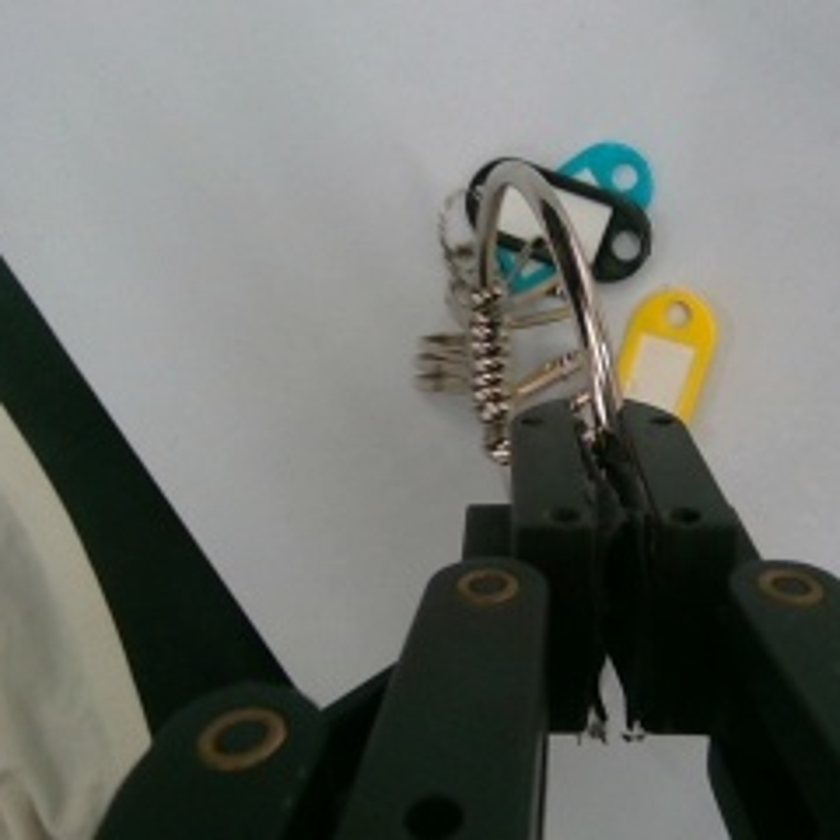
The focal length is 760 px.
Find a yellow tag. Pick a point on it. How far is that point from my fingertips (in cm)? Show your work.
Where the fingertips would meet: pixel (587, 463), depth ≈ 11.2 cm
Yellow tag: pixel (670, 341), depth ≈ 18.8 cm
Forward = object depth - fingertip depth = 18.8 - 11.2 = 7.6 cm
Right of the fingertips ≈ 2.6 cm
Down from the fingertips ≈ -2.6 cm
Straight-line distance = √(forward² + right² + down²) = √(7.6² + 2.6² + (-2.6)²) = 8.4 cm
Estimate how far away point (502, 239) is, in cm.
19.1
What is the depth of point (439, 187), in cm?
20.0
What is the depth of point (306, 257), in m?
0.210
